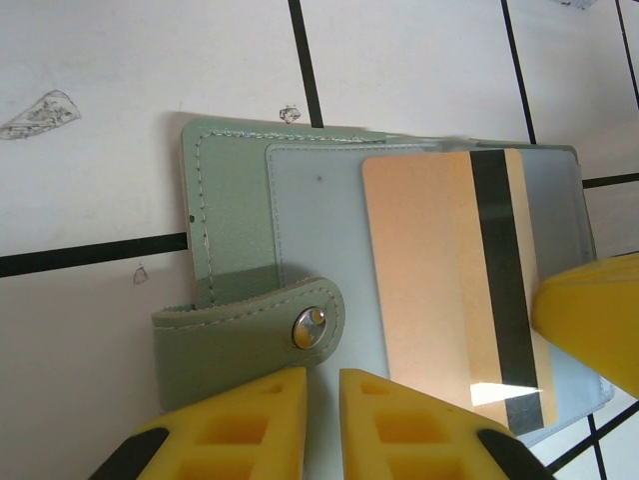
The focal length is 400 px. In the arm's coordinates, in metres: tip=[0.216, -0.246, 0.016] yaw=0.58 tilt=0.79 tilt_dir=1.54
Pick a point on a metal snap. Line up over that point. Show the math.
Metal snap: pixel (312, 327)
Spot straight below the gripper: (320, 385)
Offset right in the image ≈ -0.006 m
Offset up in the image ≈ 0.015 m
Image right, in the arm's axes = (cos(yaw), sin(yaw)) = (cos(0.58), sin(0.58)) = (0.836, 0.548)
Image up, in the arm's axes = (-sin(yaw), cos(yaw)) = (-0.548, 0.836)
Move = offset right * image right + offset up * image up = -0.006 * (0.836, 0.548) + 0.015 * (-0.548, 0.836) = (-0.013, 0.009) m
Goal = tip + move = (0.216, -0.246) + (-0.013, 0.009) = (0.203, -0.237) m
Length of the move = sqrt((-0.013)^2 + 0.009^2) = 0.016 m
Lined up already (within 0.02 m)? 0.016 < 0.02, so yes
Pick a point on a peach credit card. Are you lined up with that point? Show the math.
Peach credit card: pixel (430, 280)
Spot straight below the gripper: (320, 385)
Offset right in the image ≈ 0.034 m
Offset up in the image ≈ 0.026 m
Image right, in the arm's axes = (cos(yaw), sin(yaw)) = (cos(0.58), sin(0.58)) = (0.836, 0.548)
Image up, in the arm's axes = (-sin(yaw), cos(yaw)) = (-0.548, 0.836)
Move = offset right * image right + offset up * image up = 0.034 * (0.836, 0.548) + 0.026 * (-0.548, 0.836) = (0.014, 0.040) m
Goal = tip + move = (0.216, -0.246) + (0.014, 0.040) = (0.230, -0.206) m
Length of the move = sqrt(0.014^2 + 0.040^2) = 0.042 m
Lined up (within 0.02 m)? 0.042 >= 0.02, so no
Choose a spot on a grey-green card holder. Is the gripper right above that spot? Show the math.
Grey-green card holder: pixel (235, 200)
Spot straight below the gripper: (320, 385)
Offset right in the image ≈ -0.022 m
Offset up in the image ≈ 0.043 m
Image right, in the arm's axes = (cos(yaw), sin(yaw)) = (cos(0.58), sin(0.58)) = (0.836, 0.548)
Image up, in the arm's axes = (-sin(yaw), cos(yaw)) = (-0.548, 0.836)
Move = offset right * image right + offset up * image up = -0.022 * (0.836, 0.548) + 0.043 * (-0.548, 0.836) = (-0.042, 0.024) m
Goal = tip + move = (0.216, -0.246) + (-0.042, 0.024) = (0.174, -0.222) m
Length of the move = sqrt((-0.042)^2 + 0.024^2) = 0.048 m
Lined up (within 0.02 m)? 0.048 >= 0.02, so no
